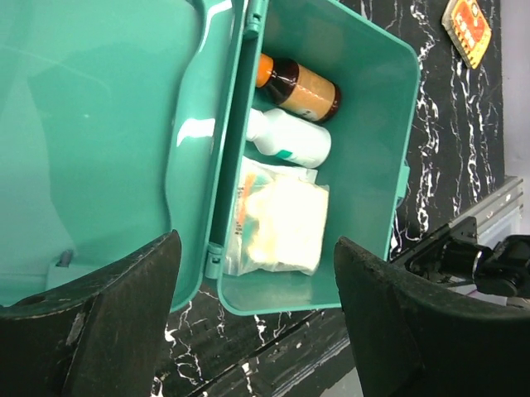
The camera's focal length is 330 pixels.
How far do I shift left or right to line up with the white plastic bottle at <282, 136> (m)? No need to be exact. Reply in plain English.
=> Centering the tool tip on the white plastic bottle at <282, 136> calls for a sideways translation of 0.02 m right.
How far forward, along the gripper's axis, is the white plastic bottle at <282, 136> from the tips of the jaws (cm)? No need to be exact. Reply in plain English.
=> Ignoring sideways offset, the white plastic bottle at <282, 136> is ahead of the fingertips along the tool axis by 16 cm.
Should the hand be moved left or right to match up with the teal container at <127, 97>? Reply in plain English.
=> Relative to the end effector, the teal container at <127, 97> falls on the left.
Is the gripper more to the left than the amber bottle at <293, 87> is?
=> yes
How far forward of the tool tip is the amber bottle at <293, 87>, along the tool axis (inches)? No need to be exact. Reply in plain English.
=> Depth-wise, along the approach, the amber bottle at <293, 87> lies in front of the fingers by 8 in.
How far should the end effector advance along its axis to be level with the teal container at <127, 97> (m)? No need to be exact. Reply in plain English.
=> The teal container at <127, 97> lies ahead of the gripper tips, along the gripper axis, by 0.09 m.
